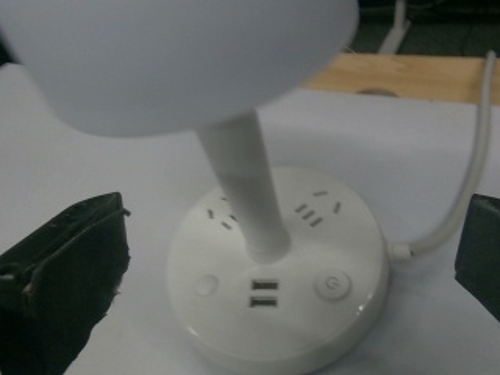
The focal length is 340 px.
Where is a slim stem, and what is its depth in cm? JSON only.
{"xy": [244, 183], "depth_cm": 13.3}
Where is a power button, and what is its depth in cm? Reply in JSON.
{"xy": [332, 282], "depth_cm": 15.8}
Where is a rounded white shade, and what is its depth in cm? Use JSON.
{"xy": [167, 53], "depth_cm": 6.3}
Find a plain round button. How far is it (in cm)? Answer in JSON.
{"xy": [208, 285], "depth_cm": 17.2}
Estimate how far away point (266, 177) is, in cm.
13.6
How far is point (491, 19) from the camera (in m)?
1.30
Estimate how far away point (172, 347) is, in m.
0.18
